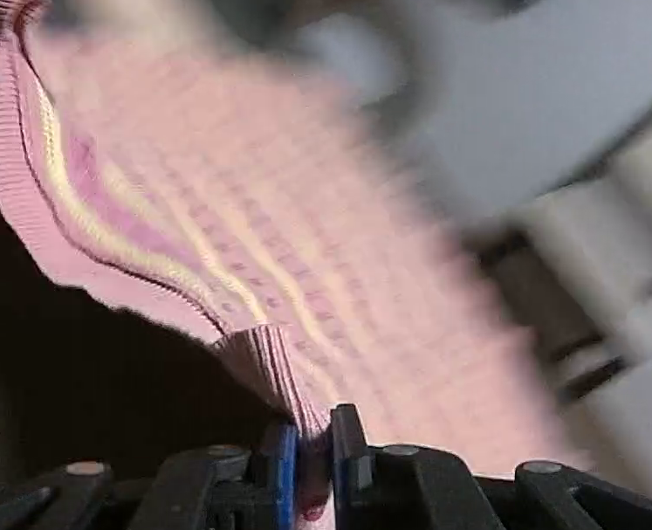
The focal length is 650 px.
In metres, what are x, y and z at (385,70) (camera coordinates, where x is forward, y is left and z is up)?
(1.792, -0.172, 0.561)

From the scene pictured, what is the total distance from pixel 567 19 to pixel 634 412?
107.7 centimetres

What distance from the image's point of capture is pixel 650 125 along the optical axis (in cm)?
137.4

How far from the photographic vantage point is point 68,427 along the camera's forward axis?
0.31 meters

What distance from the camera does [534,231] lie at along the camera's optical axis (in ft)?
4.12

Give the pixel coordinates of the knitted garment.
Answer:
(167,204)

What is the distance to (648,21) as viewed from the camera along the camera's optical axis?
1372 mm

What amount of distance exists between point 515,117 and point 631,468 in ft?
3.46

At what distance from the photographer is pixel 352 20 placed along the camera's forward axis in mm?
1797

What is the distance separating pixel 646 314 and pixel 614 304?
35.6 cm

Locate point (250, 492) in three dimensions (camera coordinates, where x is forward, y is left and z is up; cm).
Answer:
(9.3, 1.1, -3.5)

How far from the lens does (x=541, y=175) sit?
1.63 m

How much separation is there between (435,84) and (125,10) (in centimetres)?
126.0

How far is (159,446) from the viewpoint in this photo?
1.112 feet

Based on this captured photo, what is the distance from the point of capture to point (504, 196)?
1699mm
